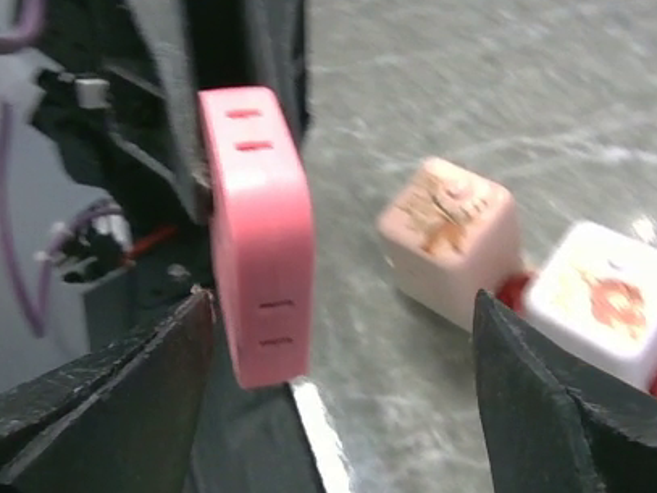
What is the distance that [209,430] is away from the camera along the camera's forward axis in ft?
1.288

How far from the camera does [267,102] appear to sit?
0.150 m

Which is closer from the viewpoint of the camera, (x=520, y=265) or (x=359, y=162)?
(x=520, y=265)

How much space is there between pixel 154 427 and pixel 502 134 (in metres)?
0.403

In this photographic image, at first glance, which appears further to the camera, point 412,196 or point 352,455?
point 352,455

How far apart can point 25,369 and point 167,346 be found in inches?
15.81

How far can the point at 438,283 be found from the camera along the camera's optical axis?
13.19 inches

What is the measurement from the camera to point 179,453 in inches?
5.09

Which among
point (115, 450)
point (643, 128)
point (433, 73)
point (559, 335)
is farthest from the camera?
point (433, 73)

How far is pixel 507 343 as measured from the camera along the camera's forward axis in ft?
0.364

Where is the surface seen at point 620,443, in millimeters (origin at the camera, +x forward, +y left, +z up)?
(66, -31, -21)

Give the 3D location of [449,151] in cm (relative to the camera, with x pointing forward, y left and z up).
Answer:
(47.1, -9.1, 7.1)

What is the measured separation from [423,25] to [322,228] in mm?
237

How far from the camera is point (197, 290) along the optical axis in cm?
45.4

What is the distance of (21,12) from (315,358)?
247 millimetres

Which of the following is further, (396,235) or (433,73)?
(433,73)

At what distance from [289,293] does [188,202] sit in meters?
0.046

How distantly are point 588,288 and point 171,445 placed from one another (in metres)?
0.209

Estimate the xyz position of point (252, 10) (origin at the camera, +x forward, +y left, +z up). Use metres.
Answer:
(0.171, 0.020, 0.064)

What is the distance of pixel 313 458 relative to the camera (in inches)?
14.35

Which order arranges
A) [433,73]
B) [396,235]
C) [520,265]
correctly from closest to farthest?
[396,235], [520,265], [433,73]

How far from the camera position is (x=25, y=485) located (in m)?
0.073

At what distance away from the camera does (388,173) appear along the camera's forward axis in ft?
1.564
